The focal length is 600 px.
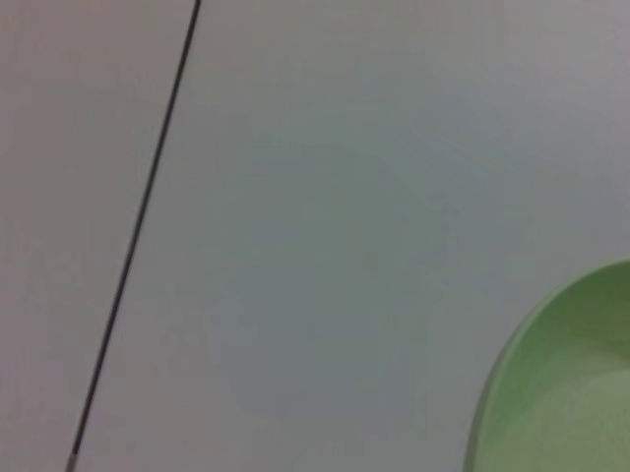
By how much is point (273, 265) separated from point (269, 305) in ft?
0.089

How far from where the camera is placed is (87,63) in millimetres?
409

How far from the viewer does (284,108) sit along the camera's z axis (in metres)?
0.425

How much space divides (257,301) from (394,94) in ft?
0.593

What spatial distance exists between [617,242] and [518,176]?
87 millimetres

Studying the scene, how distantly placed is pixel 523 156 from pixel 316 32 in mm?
177

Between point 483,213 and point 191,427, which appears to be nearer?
point 191,427

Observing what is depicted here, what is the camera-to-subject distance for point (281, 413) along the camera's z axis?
386 millimetres

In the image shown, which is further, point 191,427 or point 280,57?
point 280,57

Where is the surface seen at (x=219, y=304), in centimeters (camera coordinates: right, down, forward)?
(-5.9, 4.3, 39.4)

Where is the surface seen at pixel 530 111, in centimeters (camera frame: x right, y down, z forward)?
(16.6, -9.5, 45.2)

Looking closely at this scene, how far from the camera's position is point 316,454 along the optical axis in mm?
385

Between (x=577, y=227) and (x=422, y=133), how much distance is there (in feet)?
0.432

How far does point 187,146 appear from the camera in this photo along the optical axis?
1.345 ft

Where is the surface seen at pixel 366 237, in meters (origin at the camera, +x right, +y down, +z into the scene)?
(0.040, -0.001, 0.416)

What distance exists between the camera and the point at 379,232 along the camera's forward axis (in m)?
0.418

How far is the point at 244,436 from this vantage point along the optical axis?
38.1cm

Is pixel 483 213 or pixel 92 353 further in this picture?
pixel 483 213

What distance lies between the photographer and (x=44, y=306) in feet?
1.239

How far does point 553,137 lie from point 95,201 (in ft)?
1.084

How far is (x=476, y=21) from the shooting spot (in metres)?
0.460
